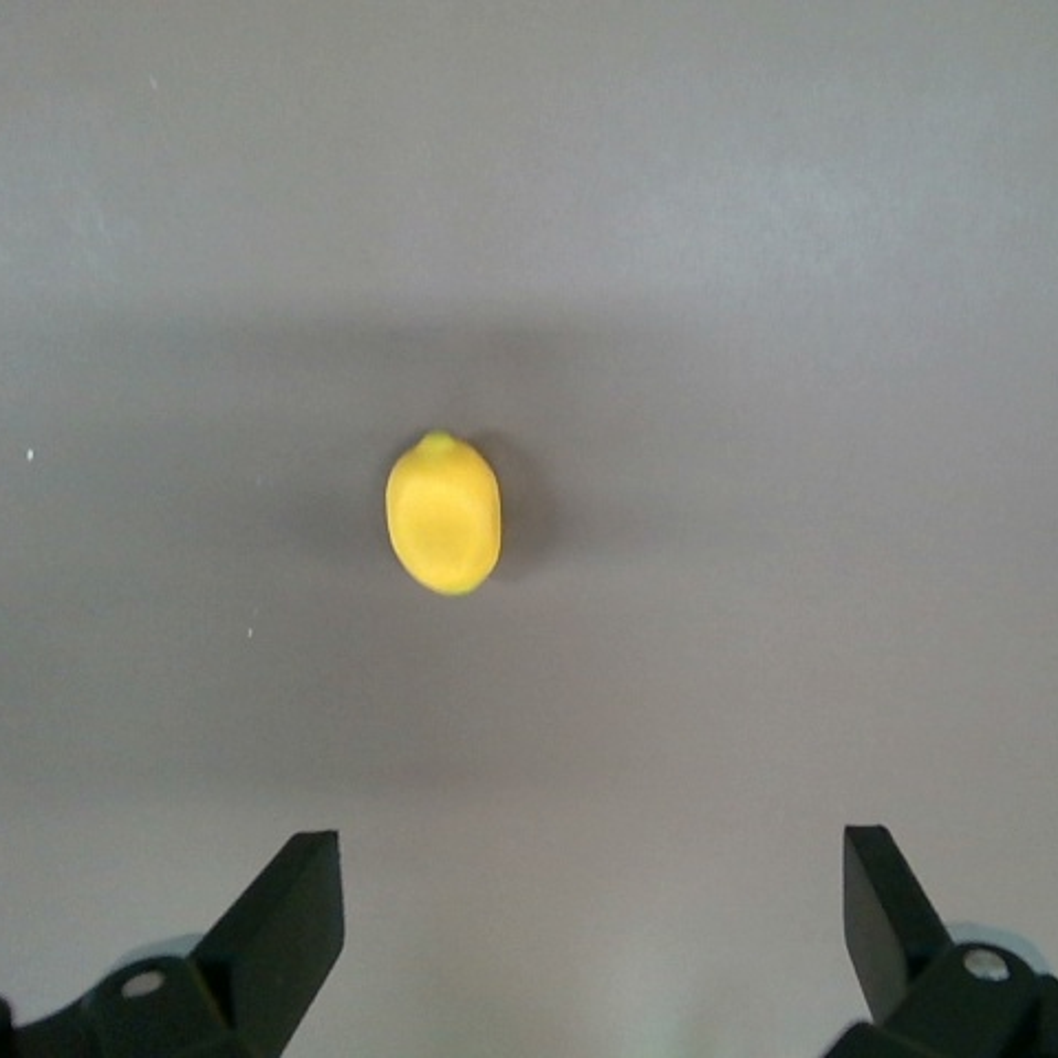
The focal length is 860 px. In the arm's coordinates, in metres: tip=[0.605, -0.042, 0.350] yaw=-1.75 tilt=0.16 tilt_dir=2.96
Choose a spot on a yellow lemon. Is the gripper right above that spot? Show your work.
Yellow lemon: pixel (439, 497)
Going straight down, the gripper lands at: (624, 468)
Offset right in the picture ≈ -0.096 m
Offset up in the picture ≈ -0.002 m
Picture right, in the arm's axes = (cos(yaw), sin(yaw)) = (cos(-1.75), sin(-1.75)) = (-0.178, -0.984)
Picture up, in the arm's axes = (-sin(yaw), cos(yaw)) = (0.984, -0.178)
Move = offset right * picture right + offset up * picture up = -0.096 * (-0.178, -0.984) + (-0.002) * (0.984, -0.178) = (0.015, 0.095) m
Goal = tip + move = (0.605, -0.042) + (0.015, 0.095) = (0.620, 0.053) m
Length of the move = sqrt(0.015^2 + 0.095^2) = 0.096 m
Lined up (within 0.02 m)? 0.096 >= 0.02, so no
